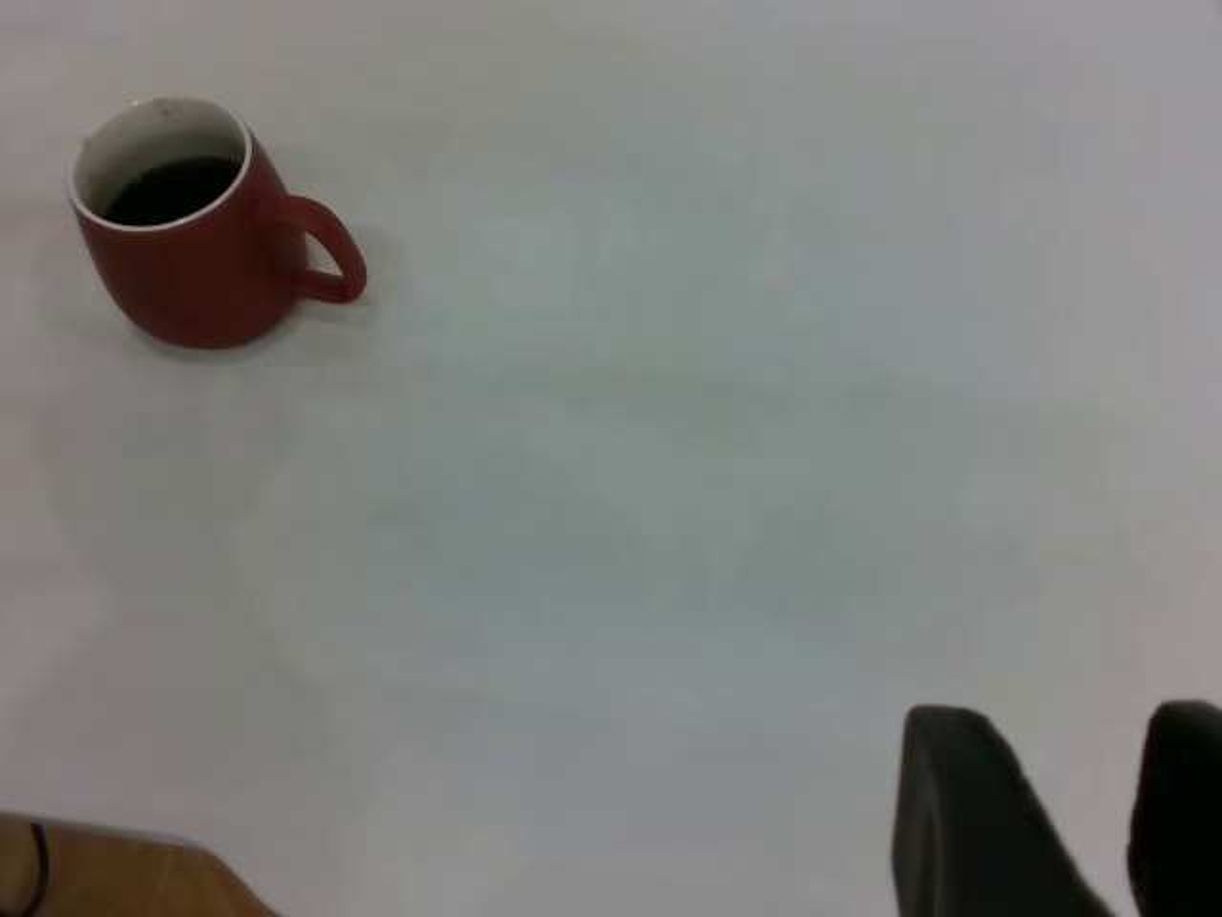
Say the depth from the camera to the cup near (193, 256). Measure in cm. 51.5 centimetres
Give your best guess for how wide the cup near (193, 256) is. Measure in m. 0.095 metres
